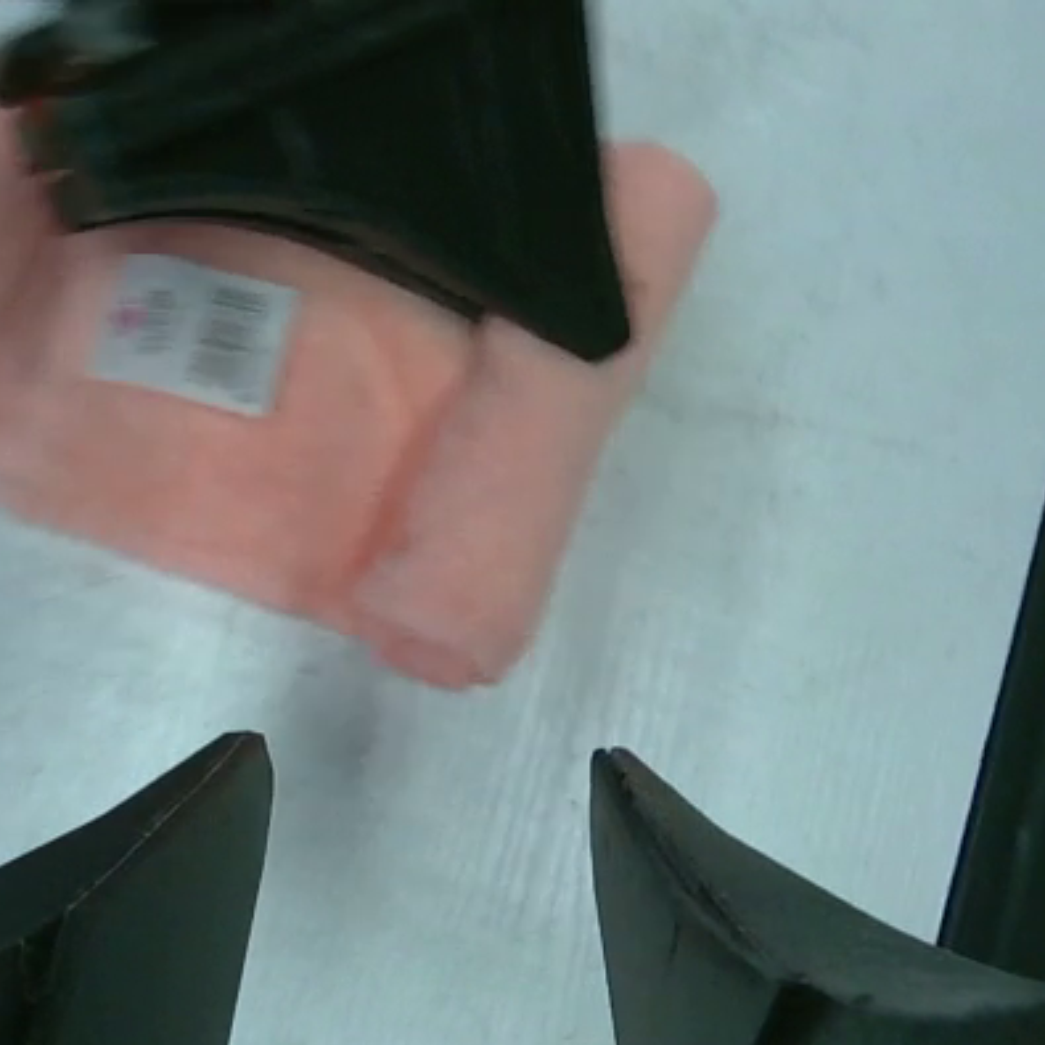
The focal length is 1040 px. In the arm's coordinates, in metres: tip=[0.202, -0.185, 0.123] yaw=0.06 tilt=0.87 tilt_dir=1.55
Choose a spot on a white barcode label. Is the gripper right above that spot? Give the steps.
White barcode label: at (197, 332)
Spot straight below the gripper: (402, 705)
Gap right in the image ≈ -0.045 m
Gap up in the image ≈ 0.082 m
Image right, in the arm's axes = (cos(yaw), sin(yaw)) = (cos(0.06), sin(0.06)) = (0.998, 0.060)
Image up, in the arm's axes = (-sin(yaw), cos(yaw)) = (-0.060, 0.998)
Move = gap right × image right + gap up × image up = -0.045 × (0.998, 0.060) + 0.082 × (-0.060, 0.998) = (-0.050, 0.079) m
New position = tip + move = (0.202, -0.185) + (-0.050, 0.079) = (0.152, -0.106) m
Distance to move = √((-0.050)² + 0.079²) = 0.093 m
Lined up (within 0.02 m)? 0.093 ≥ 0.02, so no
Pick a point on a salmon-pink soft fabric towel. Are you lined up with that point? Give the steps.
Salmon-pink soft fabric towel: at (215, 403)
Spot straight below the gripper: (402, 705)
Gap right in the image ≈ -0.041 m
Gap up in the image ≈ 0.067 m
Image right, in the arm's axes = (cos(yaw), sin(yaw)) = (cos(0.06), sin(0.06)) = (0.998, 0.060)
Image up, in the arm's axes = (-sin(yaw), cos(yaw)) = (-0.060, 0.998)
Move = gap right × image right + gap up × image up = -0.041 × (0.998, 0.060) + 0.067 × (-0.060, 0.998) = (-0.045, 0.064) m
New position = tip + move = (0.202, -0.185) + (-0.045, 0.064) = (0.157, -0.121) m
Distance to move = √((-0.045)² + 0.064²) = 0.078 m
Lined up (within 0.02 m)? 0.078 ≥ 0.02, so no
